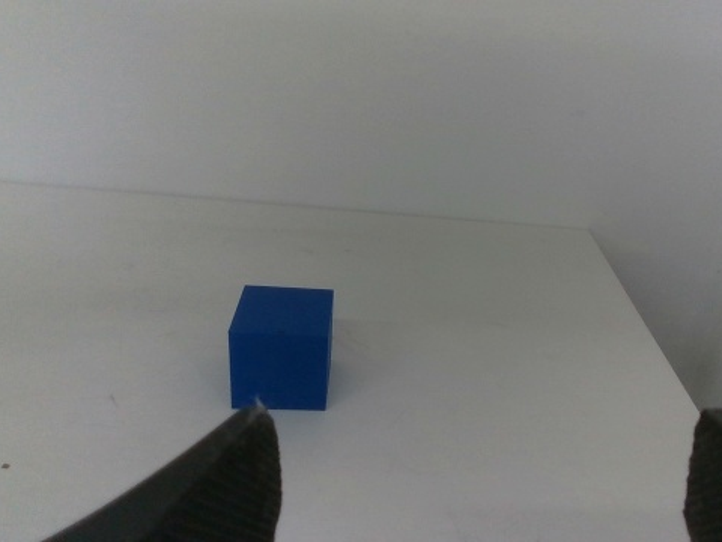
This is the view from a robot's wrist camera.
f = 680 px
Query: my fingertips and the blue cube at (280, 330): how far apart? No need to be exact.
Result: Roughly 263mm
